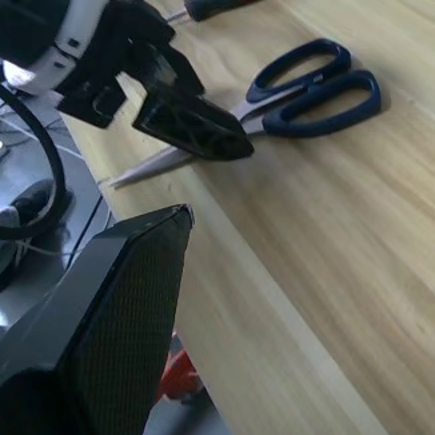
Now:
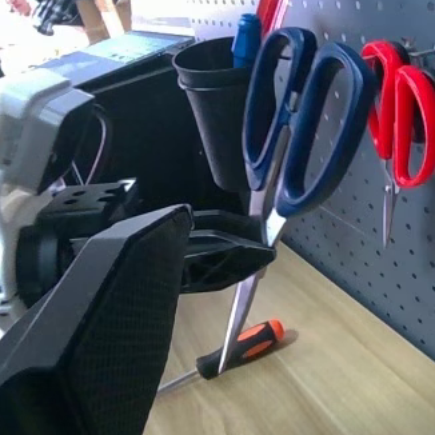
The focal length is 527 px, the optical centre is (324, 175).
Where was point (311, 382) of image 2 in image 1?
[319, 20]
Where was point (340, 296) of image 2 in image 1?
out of view
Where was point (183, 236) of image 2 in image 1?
on the gripper
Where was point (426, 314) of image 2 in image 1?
out of view
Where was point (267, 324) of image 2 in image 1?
out of view
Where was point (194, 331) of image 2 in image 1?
out of view
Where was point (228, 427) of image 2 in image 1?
[228, 61]
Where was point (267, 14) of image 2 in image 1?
out of view
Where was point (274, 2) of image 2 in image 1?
out of view
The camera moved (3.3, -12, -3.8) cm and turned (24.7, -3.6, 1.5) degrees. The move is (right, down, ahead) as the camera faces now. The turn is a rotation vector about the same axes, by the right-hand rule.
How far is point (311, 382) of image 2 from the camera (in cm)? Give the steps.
Match in image 1: (319, 20)
Lens distortion: small
With the camera's turn undone = (319, 20) rotated by (-24.7, 3.6, -1.5) degrees = (351, 252)
Disparity in y = 252 - 382 = -130 px
Pixels from centre = 252 - 175 = 77 px
Depth = (focal length * move down - pixels from centre * move ahead) / disparity = (527 * (-12) - 77 * (-3.8)) / (-130) = (-6324 - (-292.6)) / (-130) = -6031.4 / (-130) = 46.4 cm
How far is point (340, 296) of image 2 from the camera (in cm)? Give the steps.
Match in image 1: out of view, so can't triangulate
Estimated depth: about 55.5 cm
